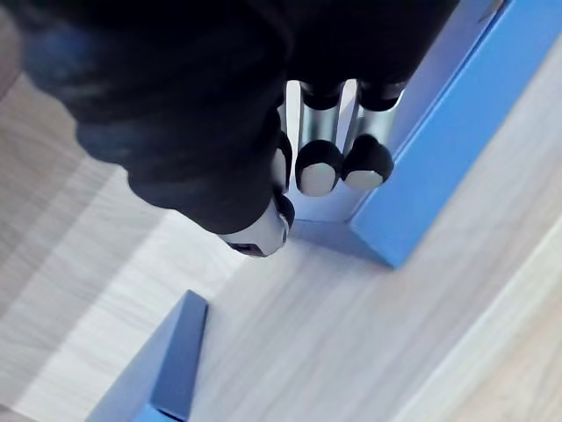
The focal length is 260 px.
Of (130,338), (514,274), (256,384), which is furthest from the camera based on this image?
(130,338)

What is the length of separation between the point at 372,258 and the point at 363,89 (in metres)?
0.111

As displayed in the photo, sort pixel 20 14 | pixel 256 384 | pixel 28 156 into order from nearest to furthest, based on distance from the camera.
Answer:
pixel 20 14
pixel 256 384
pixel 28 156

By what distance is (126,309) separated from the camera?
1.297ft

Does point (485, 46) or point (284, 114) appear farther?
point (485, 46)

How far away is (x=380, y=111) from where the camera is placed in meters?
0.112

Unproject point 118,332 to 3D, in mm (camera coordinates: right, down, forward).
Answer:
(-235, 167, 397)

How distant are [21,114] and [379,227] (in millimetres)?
439

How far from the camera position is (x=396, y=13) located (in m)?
0.062

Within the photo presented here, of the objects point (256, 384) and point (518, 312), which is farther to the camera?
point (256, 384)

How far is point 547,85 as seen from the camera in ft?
0.486

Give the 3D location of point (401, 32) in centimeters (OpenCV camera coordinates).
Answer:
(3.3, -4.9, 6.7)

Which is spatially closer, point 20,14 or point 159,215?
point 20,14

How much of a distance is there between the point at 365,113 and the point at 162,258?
0.366 meters

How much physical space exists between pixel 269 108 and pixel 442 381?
138 mm

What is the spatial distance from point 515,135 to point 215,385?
29.2 centimetres

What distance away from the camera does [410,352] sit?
0.129 metres

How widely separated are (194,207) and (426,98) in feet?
0.509

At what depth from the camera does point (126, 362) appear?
0.404 meters

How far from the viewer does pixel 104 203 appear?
37.0 centimetres

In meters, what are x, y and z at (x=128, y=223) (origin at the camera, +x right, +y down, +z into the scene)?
(-0.211, 0.003, 0.381)

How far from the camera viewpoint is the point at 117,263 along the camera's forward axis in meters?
0.385

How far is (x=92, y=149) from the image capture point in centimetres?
5.8
